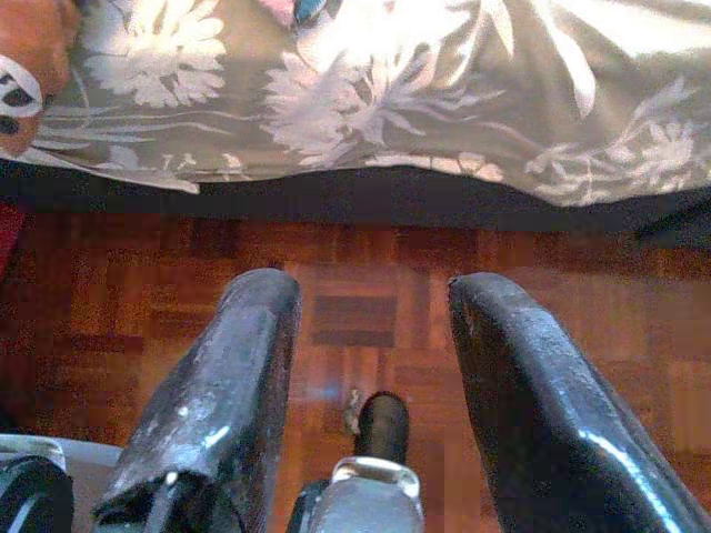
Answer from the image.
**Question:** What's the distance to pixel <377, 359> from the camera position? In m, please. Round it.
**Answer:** That's 0.69 m.

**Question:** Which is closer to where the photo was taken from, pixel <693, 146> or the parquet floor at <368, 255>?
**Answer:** Closer: pixel <693, 146>

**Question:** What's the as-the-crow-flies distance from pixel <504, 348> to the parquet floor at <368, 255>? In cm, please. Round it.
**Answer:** 65 cm or so.

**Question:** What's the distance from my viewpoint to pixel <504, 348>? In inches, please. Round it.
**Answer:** 3 in.

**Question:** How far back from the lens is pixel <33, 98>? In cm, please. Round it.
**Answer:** Approximately 32 cm.

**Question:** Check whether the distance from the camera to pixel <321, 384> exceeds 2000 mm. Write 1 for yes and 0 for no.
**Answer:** 0

